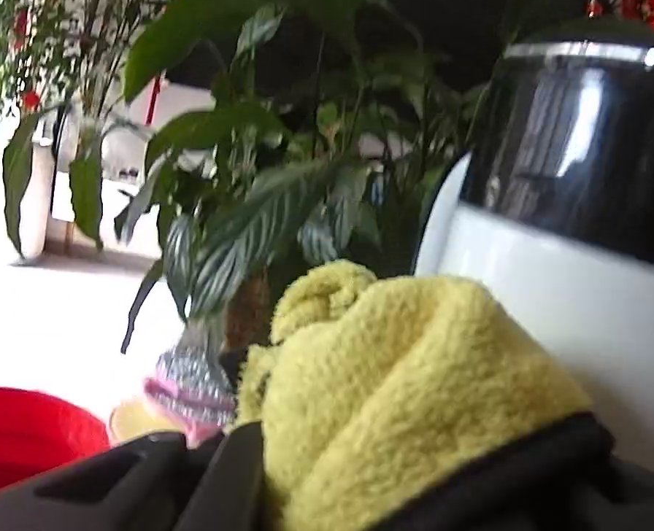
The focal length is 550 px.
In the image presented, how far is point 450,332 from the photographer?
79 mm

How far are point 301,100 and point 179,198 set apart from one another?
15.7 cm

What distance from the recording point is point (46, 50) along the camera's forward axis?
1.93 metres

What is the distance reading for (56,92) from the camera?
2.03m

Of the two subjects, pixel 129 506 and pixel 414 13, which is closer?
pixel 129 506

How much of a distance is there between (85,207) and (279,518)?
1.960 ft

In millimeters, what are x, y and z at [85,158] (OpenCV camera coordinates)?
(-279, -123, 579)

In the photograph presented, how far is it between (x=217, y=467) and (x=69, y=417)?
55.5cm

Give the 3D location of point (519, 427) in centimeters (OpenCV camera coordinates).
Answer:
(2.7, 2.3, 7.2)

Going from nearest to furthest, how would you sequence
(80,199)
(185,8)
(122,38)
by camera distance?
(185,8) < (80,199) < (122,38)

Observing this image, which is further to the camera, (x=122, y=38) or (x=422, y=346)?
(x=122, y=38)

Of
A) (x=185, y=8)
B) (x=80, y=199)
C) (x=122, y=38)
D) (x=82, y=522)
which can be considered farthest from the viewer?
(x=122, y=38)

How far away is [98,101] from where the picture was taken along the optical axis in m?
2.13

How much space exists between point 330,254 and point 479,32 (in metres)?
2.02

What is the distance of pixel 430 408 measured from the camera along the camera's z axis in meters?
0.07

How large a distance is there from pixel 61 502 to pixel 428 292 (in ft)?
0.21

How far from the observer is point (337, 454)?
0.247 ft

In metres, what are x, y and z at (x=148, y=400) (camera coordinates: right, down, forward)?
(-0.148, 0.110, 0.422)

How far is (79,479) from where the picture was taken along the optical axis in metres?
0.07

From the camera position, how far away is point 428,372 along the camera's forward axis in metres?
0.08

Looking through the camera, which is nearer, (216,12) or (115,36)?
(216,12)

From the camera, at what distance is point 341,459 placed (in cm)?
7.4
